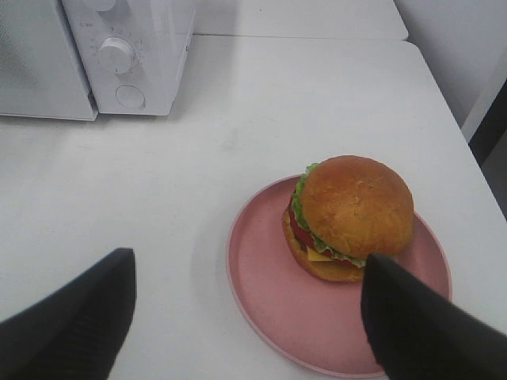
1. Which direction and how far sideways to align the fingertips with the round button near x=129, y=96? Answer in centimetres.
Left by 14.7 cm
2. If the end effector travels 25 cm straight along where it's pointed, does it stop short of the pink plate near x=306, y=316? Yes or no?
No
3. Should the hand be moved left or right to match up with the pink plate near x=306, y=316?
Right
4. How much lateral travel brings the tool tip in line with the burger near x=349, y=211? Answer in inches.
Right by 3.1 in
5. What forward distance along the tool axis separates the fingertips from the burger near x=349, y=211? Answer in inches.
Approx. 7.1 in
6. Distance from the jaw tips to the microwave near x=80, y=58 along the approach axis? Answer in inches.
Approx. 15.3 in
